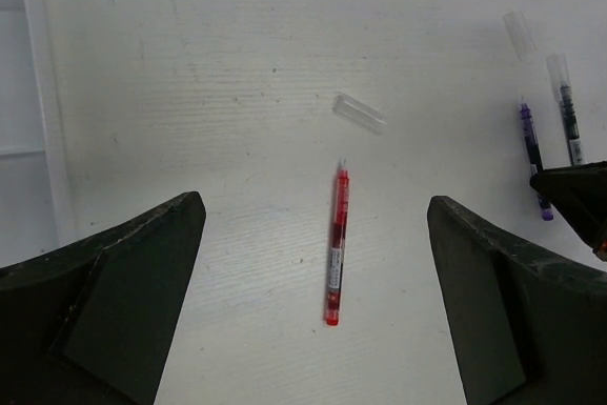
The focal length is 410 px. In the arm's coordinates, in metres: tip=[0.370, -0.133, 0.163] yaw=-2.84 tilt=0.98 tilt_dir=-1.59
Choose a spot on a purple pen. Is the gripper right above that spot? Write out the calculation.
Purple pen: pixel (527, 119)
Where the gripper would land: (232, 186)
Offset right in the image ≈ 0.268 m
Offset up in the image ≈ 0.056 m
Image right, in the arm's axes = (cos(yaw), sin(yaw)) = (cos(-2.84), sin(-2.84)) = (-0.955, -0.297)
Image up, in the arm's axes = (-sin(yaw), cos(yaw)) = (0.297, -0.955)
Move = offset right × image right + offset up × image up = 0.268 × (-0.955, -0.297) + 0.056 × (0.297, -0.955) = (-0.239, -0.133) m
New position = tip + move = (0.370, -0.133) + (-0.239, -0.133) = (0.131, -0.266) m
Distance to move = √((-0.239)² + (-0.133)²) = 0.274 m
Lined up (within 0.02 m)? 0.274 ≥ 0.02, so no
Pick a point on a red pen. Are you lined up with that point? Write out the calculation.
Red pen: pixel (338, 247)
Where the gripper would land: (232, 186)
Offset right in the image ≈ 0.077 m
Offset up in the image ≈ -0.047 m
Image right, in the arm's axes = (cos(yaw), sin(yaw)) = (cos(-2.84), sin(-2.84)) = (-0.955, -0.297)
Image up, in the arm's axes = (-sin(yaw), cos(yaw)) = (0.297, -0.955)
Move = offset right × image right + offset up × image up = 0.077 × (-0.955, -0.297) + (-0.047) × (0.297, -0.955) = (-0.087, 0.022) m
New position = tip + move = (0.370, -0.133) + (-0.087, 0.022) = (0.283, -0.111) m
Distance to move = √((-0.087)² + 0.022²) = 0.090 m
Lined up (within 0.02 m)? 0.090 ≥ 0.02, so no
